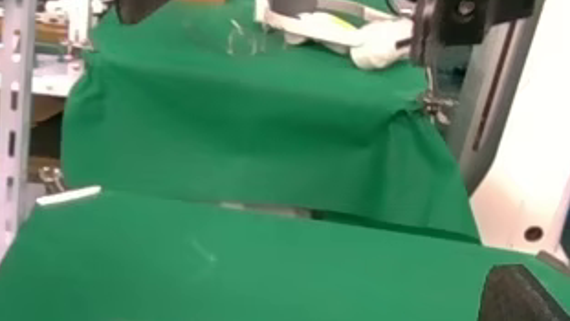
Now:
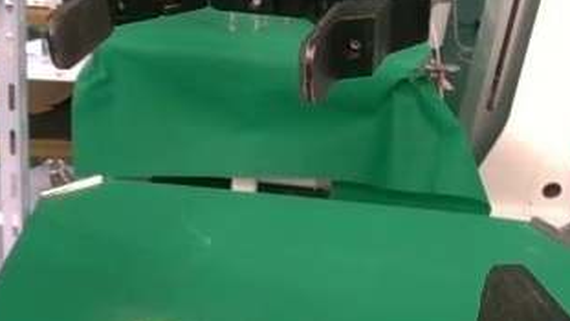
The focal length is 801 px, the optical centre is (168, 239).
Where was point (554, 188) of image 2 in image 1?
[536, 231]
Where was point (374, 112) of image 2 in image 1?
[369, 143]
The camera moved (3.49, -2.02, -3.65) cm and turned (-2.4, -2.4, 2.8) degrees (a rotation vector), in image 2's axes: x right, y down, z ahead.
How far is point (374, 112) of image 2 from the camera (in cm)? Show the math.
Match in image 1: (369, 143)
Lens distortion: small
Without the rotation = (369, 143) rotated by (2.4, 2.4, -2.8) degrees = (401, 97)
Disparity in x = 401 - 374 = 27 px
Pixels from centre = 401 - 168 = 233 px
Depth = (focal length * move right - pixels from centre * move ahead) / disparity = (801 * 3.49 - 233 * (-3.65)) / 27 = (2795.49 - (-850.45)) / 27 = 3645.94 / 27 = 135.0 cm
